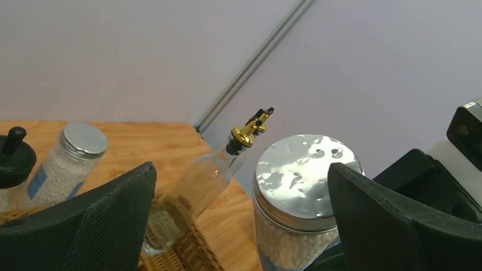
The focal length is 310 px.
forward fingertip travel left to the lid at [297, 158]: 1.0 cm.
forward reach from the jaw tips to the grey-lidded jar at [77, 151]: 12.7 cm.
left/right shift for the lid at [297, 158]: Right by 2.8 cm.
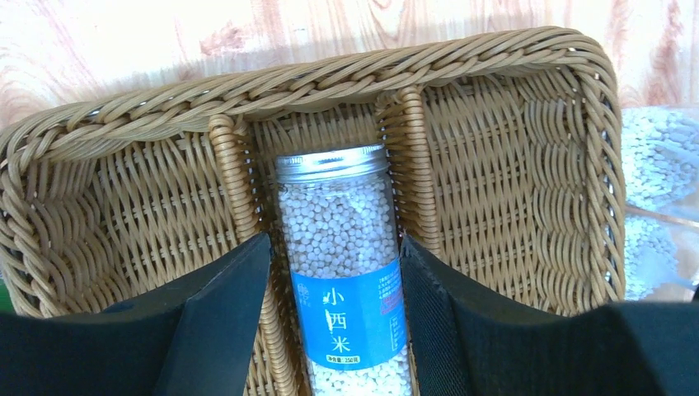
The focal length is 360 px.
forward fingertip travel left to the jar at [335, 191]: 2.5 cm.
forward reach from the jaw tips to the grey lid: 3.5 cm.
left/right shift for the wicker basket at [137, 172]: Left by 11.4 cm.
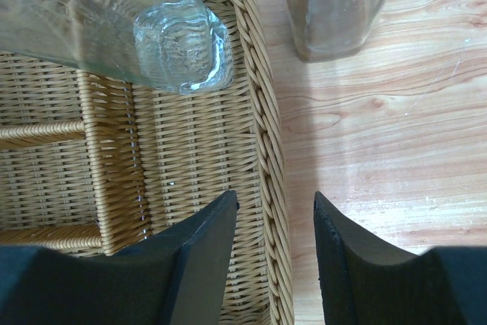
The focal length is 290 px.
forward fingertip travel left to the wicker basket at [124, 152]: 7.2 cm.
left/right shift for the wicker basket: Left by 12.1 cm.
